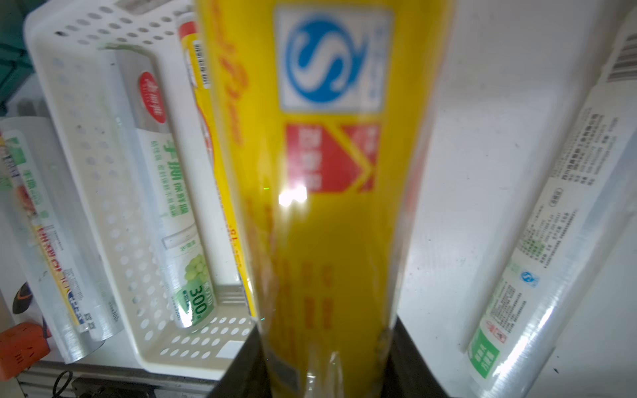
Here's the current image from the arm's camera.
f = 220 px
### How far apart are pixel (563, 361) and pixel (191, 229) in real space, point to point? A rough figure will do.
42 cm.

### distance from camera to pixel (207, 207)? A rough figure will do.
28 cm.

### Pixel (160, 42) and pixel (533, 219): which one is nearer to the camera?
Pixel (533, 219).

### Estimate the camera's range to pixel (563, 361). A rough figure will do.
22 cm.

